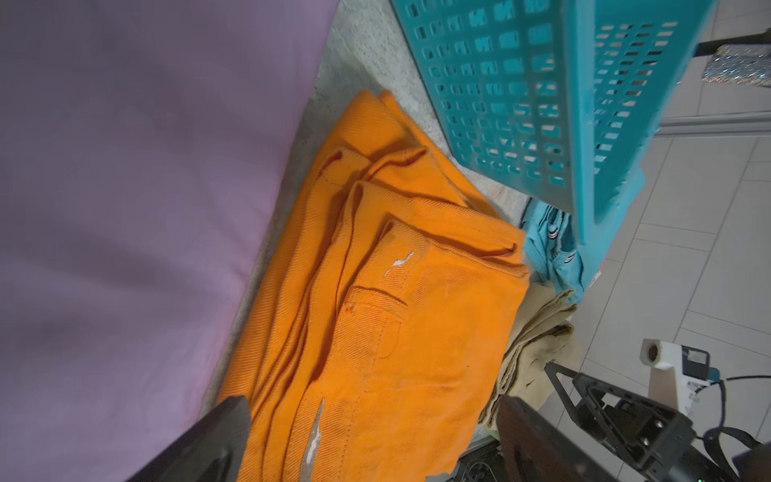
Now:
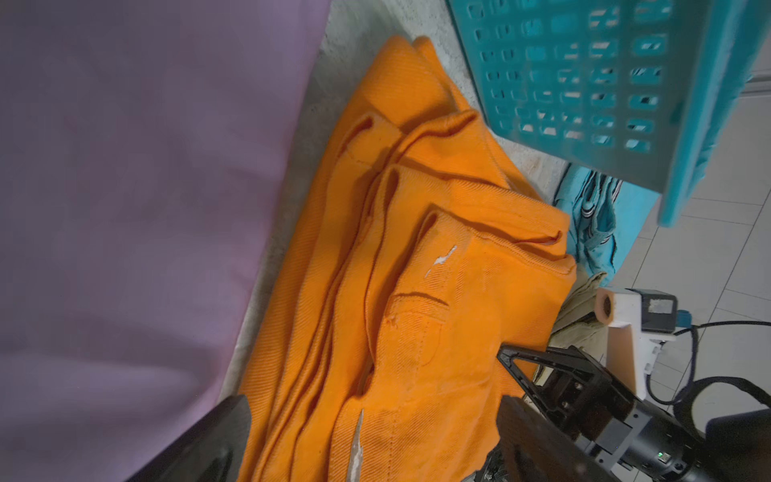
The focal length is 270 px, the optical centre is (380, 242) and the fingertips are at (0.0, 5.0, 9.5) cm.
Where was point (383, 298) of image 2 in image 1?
[346, 289]
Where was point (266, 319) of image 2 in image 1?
[254, 308]
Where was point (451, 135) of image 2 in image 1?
[408, 165]
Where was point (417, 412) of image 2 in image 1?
[375, 404]
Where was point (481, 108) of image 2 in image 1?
[447, 143]
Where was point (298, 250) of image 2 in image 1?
[283, 251]
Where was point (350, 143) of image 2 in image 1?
[325, 170]
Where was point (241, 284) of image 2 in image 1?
[239, 277]
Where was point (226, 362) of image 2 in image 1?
[222, 341]
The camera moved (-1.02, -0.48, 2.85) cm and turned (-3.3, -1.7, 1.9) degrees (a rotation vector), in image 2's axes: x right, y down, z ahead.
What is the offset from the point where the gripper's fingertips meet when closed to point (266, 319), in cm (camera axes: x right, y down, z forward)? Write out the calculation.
In image 1: (254, 308)
Lens distortion: small
Corrected for the turn = (254, 308) rotated by (3.3, 1.7, -1.9) degrees = (267, 295)
Shift in y = 295 − 319 = -24 px
Pixels from centre = 295 − 242 = 53 px
Depth = (focal length × move down − pixels from centre × move ahead) ÷ shift = (270 × (-0.48) − 53 × 2.85) ÷ (-24) = (-129.6 − 151.05) ÷ (-24) = -280.65 ÷ (-24) = 11.7 cm
Right of the camera ≈ -5.0 cm
Down from the camera ≈ 3.1 cm
From the fingertips = (right, down, depth) − fingertips = (-5.0, 3.1, 11.7) − (0.0, 5.0, 9.5) = (-5.0, -1.9, 2.2) cm
Would the fingertips close on that exact spot? no
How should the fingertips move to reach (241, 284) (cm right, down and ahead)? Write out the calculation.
In image 1: (239, 277)
Lens distortion: small
Corrected for the turn = (239, 277) rotated by (3.3, 1.7, -1.9) degrees = (251, 265)
Shift in y = 265 − 284 = -19 px
Pixels from centre = 265 − 242 = 23 px
Depth = (focal length × move down − pixels from centre × move ahead) ÷ shift = (270 × (-0.48) − 23 × 2.85) ÷ (-19) = (-129.6 − 65.55) ÷ (-19) = -195.15 ÷ (-19) = 10.3 cm
Right of the camera = (x − centre x) × depth ÷ focal length = (241 − 380) × 10.3 ÷ 270 = -5.3 cm
Down from the camera = (y − centre y) × depth ÷ focal length = (284 − 242) × 10.3 ÷ 270 = 1.6 cm
From the fingertips = (right, down, depth) − fingertips = (-5.3, 1.6, 10.3) − (0.0, 5.0, 9.5) = (-5.3, -3.4, 0.8) cm
Would the fingertips close on that exact spot? no
